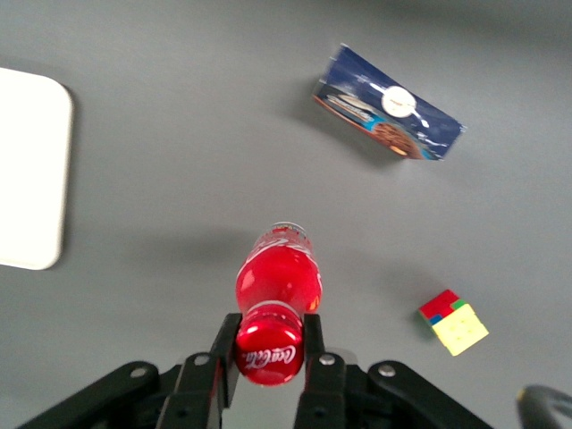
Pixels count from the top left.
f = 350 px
Measured across, the colour cube comes to 0.06 m.
Measured from the camera, the farther of the coke bottle and the colour cube is the colour cube.
Given the pale pink tray and the dark blue box, the farther one from the lens is the pale pink tray.
The Euclidean distance from the colour cube near (455, 322) to the coke bottle near (278, 284) measures 0.38 m.
